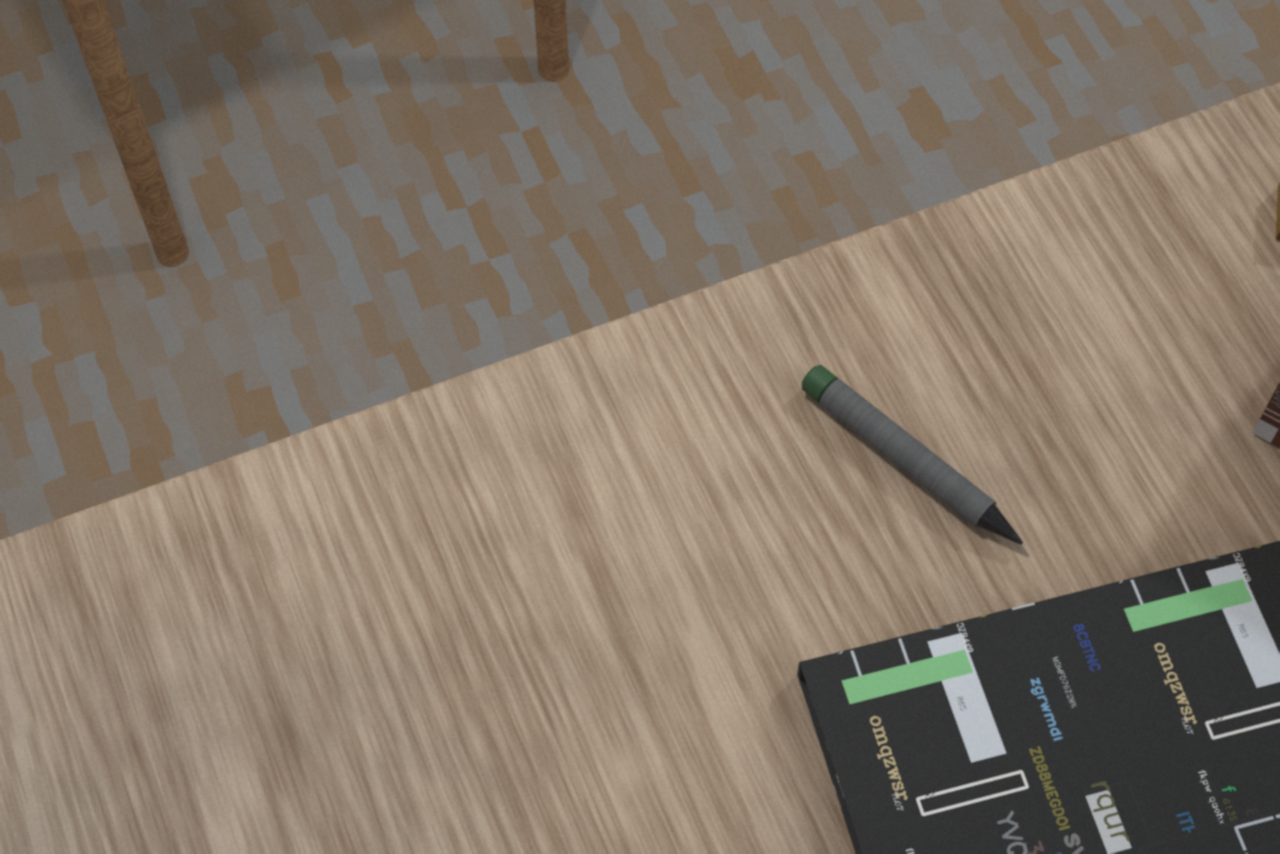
Q1. I want to know how far pixel (x=972, y=146) is from the camera.
A1. Around 1.851 meters.

Q2. Find the depth of the pen at (x=907, y=452).
A2. Around 0.651 meters.

Q3. Depth reading at pixel (x=1204, y=678)?
A3. Around 0.614 meters.

Q4. Which would the camera see as farther away: pixel (x=786, y=51) or pixel (x=508, y=695)?
A4. Pixel (x=786, y=51).

Q5. How far is pixel (x=665, y=315) from me, looking through this camera?
A5. Around 0.687 meters.

Q6. What's the distance to pixel (x=852, y=651) from the camera position?
A6. Around 0.618 meters.

Q7. how about pixel (x=825, y=765), is it farther than 0.26 meters from the camera
A7. Yes.

